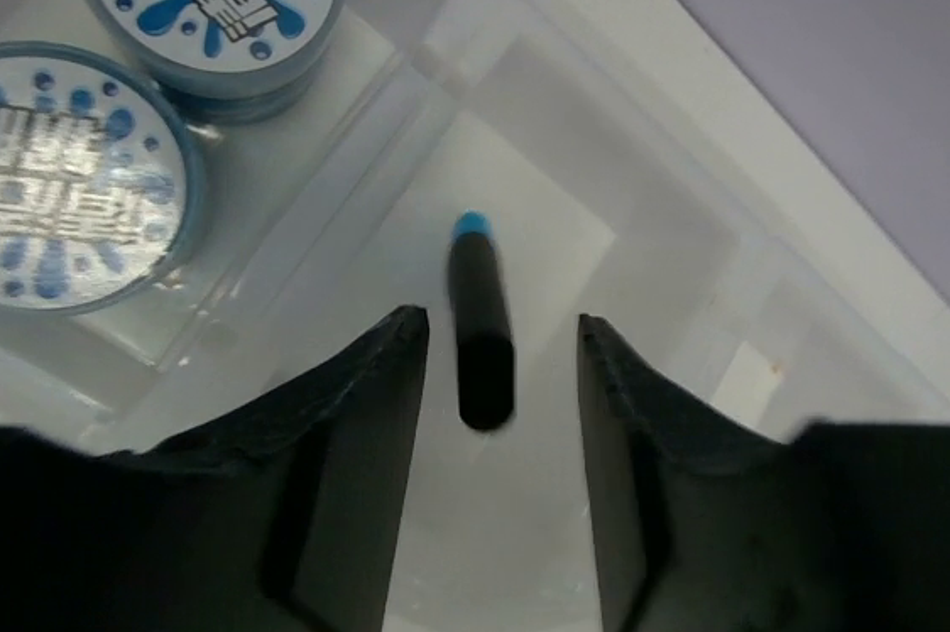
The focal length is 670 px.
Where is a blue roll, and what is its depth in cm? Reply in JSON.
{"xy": [93, 169], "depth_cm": 15.5}
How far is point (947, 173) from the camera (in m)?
0.29
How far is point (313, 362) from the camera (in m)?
0.24
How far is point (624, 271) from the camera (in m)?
0.29
